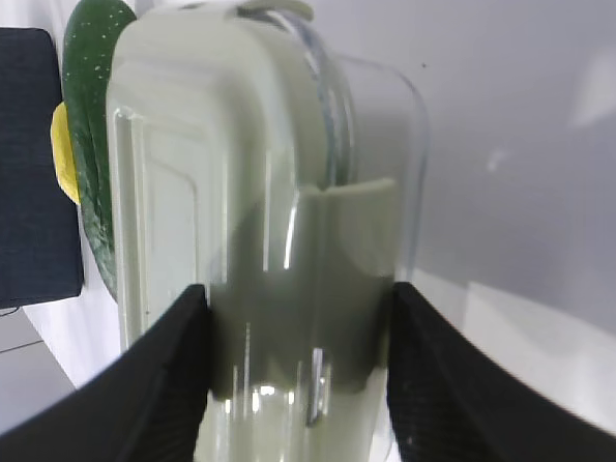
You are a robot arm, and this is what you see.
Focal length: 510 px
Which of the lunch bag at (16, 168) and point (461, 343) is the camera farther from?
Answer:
The lunch bag at (16, 168).
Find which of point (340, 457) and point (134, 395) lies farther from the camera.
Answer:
Point (340, 457).
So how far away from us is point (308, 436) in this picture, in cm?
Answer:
10.8 centimeters.
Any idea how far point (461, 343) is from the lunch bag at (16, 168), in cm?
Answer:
41.5 centimeters.
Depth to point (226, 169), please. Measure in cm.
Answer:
9.7 centimeters.
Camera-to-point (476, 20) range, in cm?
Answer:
11.7 centimeters.
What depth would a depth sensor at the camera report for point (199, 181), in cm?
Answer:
11.2 centimeters.
